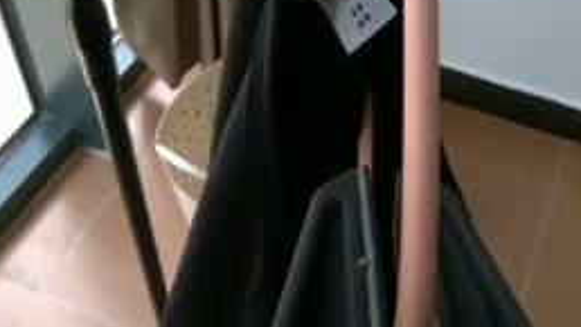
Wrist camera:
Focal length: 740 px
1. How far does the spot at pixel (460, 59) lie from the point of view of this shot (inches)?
61.9 in, roughly.
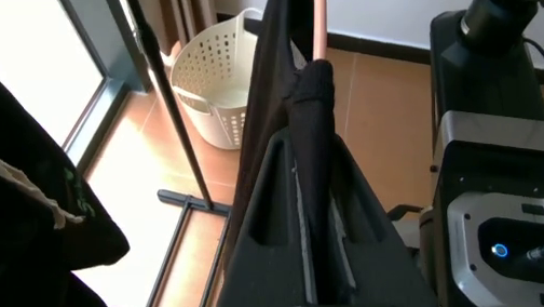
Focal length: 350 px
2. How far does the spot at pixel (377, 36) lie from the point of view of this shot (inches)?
62.1 in, roughly.
